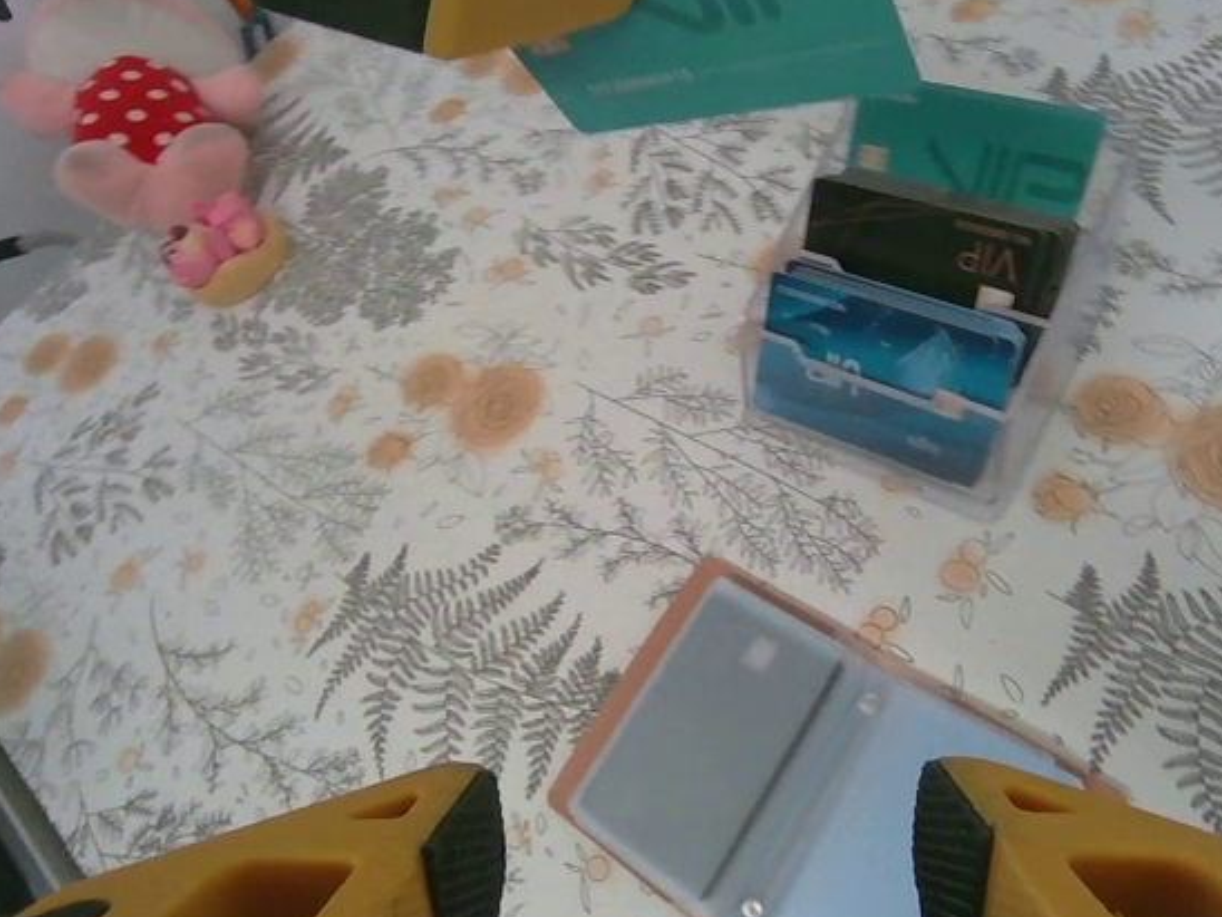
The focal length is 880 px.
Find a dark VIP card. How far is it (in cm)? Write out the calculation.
Pixel: (962, 251)
Opposite edges: (810, 213), (1061, 273)
Size in pixels = √((1061 - 810)² + (273 - 213)²) = 258 px
True size ≈ 9.1 cm
Depth = focal length · true size / size in pixels = 880 · 9.1 / 258 = 31.0 cm
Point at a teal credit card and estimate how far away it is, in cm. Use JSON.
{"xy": [730, 30], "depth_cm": 16.9}
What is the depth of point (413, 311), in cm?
44.0
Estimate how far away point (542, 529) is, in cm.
36.1
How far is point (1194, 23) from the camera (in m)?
0.372
